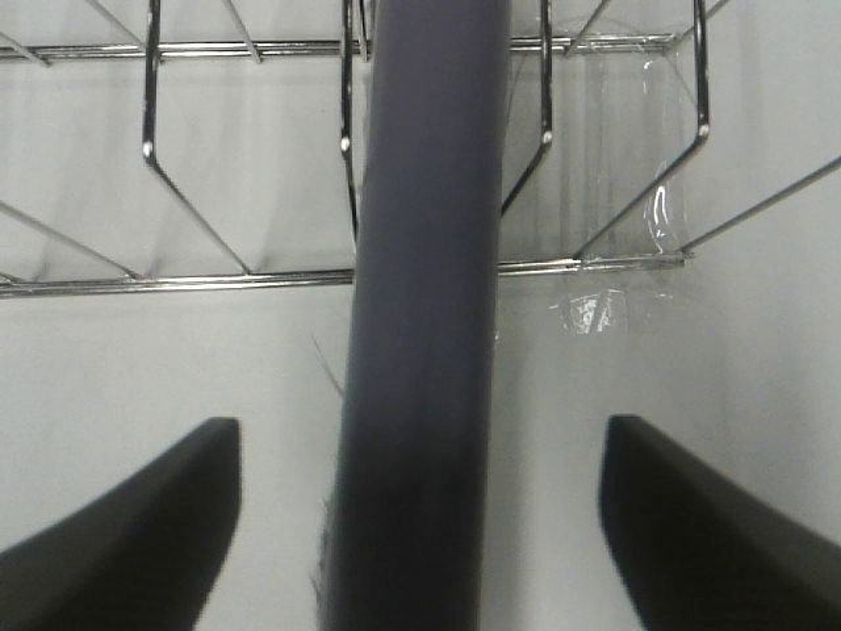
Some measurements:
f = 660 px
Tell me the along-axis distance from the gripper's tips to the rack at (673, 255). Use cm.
11.9cm ahead.
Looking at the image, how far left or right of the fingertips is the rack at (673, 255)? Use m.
Roughly 0.091m to the right.
